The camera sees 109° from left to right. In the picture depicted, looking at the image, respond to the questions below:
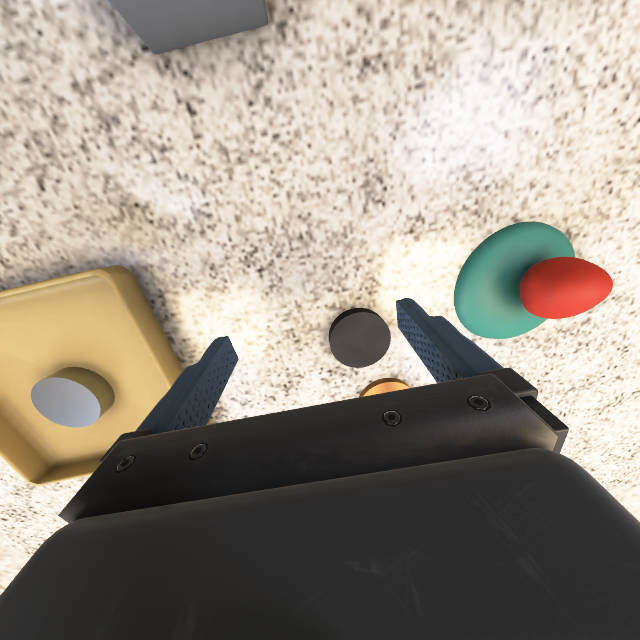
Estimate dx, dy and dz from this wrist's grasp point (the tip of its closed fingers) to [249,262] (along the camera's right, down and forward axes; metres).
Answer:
(-0.058, -0.059, 0.052)

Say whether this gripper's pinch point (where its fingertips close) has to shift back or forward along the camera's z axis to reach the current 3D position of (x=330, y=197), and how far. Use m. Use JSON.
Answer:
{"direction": "forward", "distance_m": 0.037}

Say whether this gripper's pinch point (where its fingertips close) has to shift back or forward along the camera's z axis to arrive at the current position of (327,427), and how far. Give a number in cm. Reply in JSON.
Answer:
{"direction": "back", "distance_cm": 9.5}

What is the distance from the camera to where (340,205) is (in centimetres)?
19.2

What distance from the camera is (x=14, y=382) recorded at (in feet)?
0.75

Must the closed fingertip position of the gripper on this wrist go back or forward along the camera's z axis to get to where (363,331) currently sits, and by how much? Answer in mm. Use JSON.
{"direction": "forward", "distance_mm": 66}

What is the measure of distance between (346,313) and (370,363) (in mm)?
58

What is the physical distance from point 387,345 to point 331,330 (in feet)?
0.19

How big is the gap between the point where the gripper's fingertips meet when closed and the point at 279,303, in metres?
0.08

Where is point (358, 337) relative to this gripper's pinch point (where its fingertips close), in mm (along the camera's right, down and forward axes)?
(42, 10, 68)

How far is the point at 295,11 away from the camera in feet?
0.49

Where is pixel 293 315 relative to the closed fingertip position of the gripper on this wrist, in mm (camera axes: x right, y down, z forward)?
(-21, -12, 71)

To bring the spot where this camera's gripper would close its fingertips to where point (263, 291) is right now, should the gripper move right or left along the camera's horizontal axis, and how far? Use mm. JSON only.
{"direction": "left", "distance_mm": 48}

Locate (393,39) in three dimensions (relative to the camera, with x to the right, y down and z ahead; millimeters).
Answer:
(51, -193, 157)

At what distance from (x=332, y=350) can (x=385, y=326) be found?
0.06 metres

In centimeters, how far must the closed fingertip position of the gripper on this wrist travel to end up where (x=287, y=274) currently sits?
7.9

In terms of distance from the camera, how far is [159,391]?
0.24 meters

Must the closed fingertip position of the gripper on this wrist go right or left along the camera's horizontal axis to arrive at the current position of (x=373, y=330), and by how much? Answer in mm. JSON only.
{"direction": "right", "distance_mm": 56}

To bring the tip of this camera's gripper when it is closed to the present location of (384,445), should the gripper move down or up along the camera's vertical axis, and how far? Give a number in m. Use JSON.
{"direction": "down", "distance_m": 0.020}

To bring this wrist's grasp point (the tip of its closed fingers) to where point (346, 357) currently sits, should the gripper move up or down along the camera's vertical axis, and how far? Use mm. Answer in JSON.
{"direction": "down", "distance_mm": 30}
